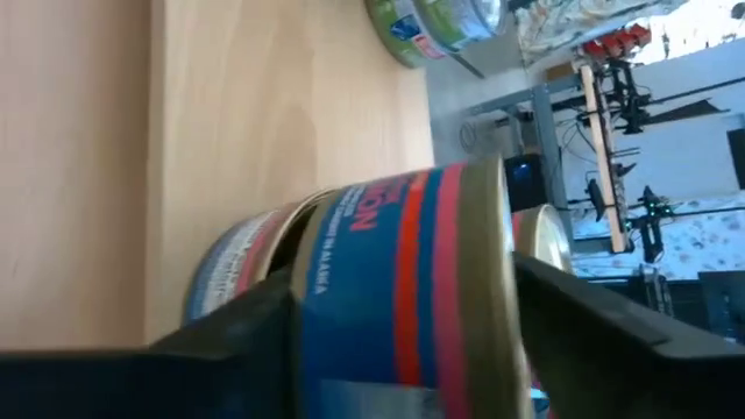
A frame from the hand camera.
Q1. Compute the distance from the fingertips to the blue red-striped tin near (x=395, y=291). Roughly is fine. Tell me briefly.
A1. approx 35 millimeters

